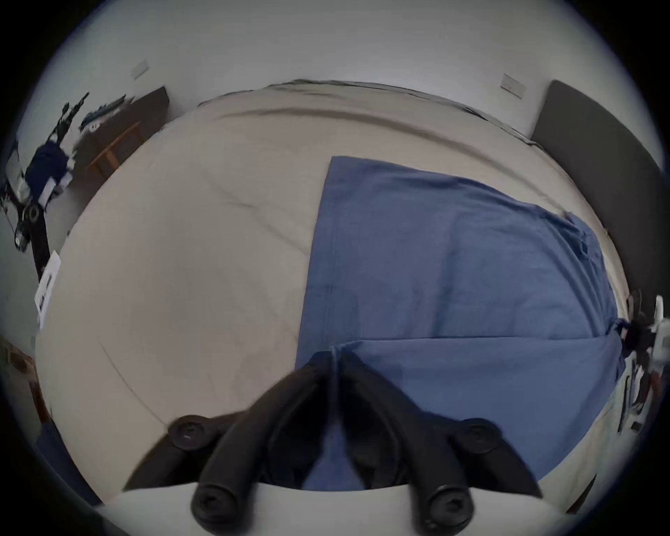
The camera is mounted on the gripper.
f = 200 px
viewer distance to the surface at (276, 244) ... 15.8 centimetres
camera depth of the surface at (429, 343) ... 12.3 centimetres
the surface at (196, 307) observed depth ... 12.8 centimetres
depth order the surface at (216, 214) vs the surface at (281, 157) - farther ... the surface at (281, 157)
the surface at (484, 200) range from camera ... 19.8 centimetres
the surface at (350, 96) camera depth ... 44.9 centimetres
